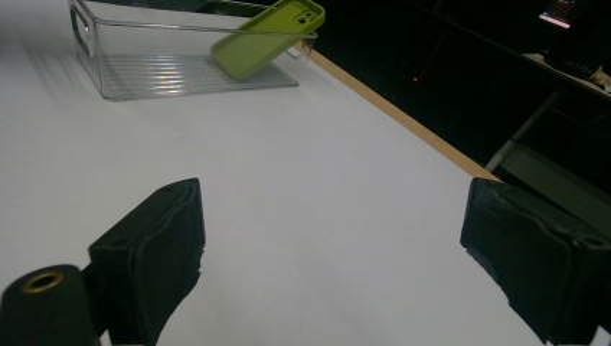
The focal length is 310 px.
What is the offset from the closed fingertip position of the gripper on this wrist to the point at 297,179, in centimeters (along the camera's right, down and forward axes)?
(-1.6, 0.0, 17.9)

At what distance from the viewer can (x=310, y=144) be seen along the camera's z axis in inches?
13.52

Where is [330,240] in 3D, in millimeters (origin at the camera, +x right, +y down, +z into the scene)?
(20, 53, 248)

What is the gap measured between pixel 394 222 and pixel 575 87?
93.5 cm

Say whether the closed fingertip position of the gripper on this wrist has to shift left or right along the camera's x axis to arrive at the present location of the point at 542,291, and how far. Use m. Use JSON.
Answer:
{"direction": "right", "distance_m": 0.042}

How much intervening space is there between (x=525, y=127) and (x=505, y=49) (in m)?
0.579

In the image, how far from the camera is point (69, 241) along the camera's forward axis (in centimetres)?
18.2

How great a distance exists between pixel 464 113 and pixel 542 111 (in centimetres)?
30.3

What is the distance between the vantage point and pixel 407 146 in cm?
41.4

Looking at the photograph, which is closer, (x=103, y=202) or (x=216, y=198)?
(x=103, y=202)

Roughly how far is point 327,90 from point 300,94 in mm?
61

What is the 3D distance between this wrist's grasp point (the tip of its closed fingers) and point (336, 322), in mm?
123

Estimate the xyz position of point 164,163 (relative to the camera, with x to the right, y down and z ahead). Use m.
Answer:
(-0.113, -0.007, 0.253)

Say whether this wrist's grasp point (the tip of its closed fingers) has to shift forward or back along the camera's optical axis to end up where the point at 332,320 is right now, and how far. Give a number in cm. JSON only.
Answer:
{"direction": "forward", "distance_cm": 8.4}

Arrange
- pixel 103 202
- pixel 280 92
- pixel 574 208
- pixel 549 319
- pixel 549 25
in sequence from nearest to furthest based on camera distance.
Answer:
pixel 549 319, pixel 103 202, pixel 280 92, pixel 549 25, pixel 574 208

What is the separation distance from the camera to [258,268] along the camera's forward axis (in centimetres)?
20.8

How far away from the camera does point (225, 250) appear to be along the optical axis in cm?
21.1

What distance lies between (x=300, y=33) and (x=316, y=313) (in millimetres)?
328

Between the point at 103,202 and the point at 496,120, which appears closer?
the point at 103,202

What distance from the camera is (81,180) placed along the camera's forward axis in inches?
8.49

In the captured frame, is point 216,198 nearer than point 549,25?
Yes

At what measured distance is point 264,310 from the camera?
0.617 ft

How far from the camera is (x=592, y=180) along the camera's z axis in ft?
4.713

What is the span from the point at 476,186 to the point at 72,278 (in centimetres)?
9.6

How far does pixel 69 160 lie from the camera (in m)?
0.226

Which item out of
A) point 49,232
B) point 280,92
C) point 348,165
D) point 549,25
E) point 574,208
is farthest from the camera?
point 574,208

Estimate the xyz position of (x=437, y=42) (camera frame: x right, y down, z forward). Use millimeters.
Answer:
(748, -735, 1759)
